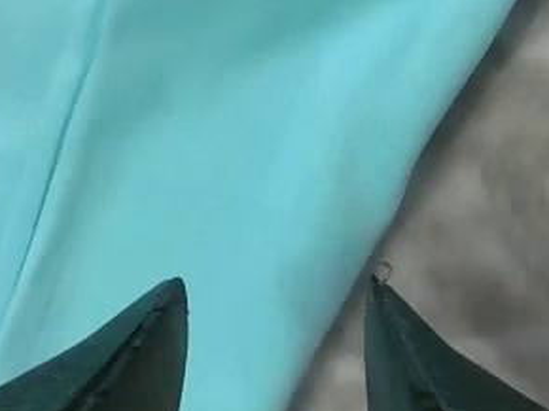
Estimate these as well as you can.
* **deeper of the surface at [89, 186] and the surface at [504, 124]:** The surface at [89, 186].
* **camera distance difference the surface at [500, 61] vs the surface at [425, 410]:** 7.0 centimetres.
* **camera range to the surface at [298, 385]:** 20.7 centimetres.
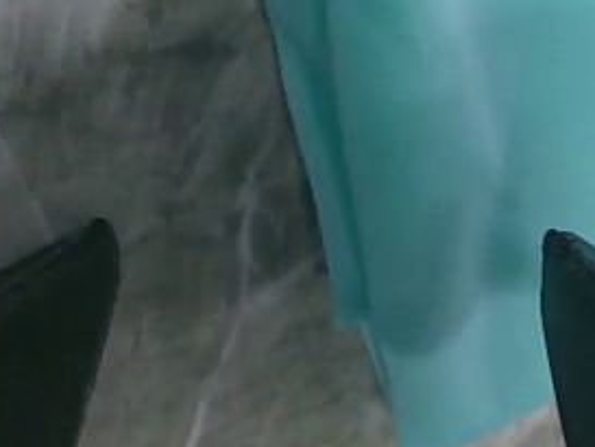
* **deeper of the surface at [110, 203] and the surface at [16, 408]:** The surface at [110, 203].
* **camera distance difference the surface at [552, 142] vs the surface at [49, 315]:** 3.3 centimetres.
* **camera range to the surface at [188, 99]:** 15.1 centimetres.
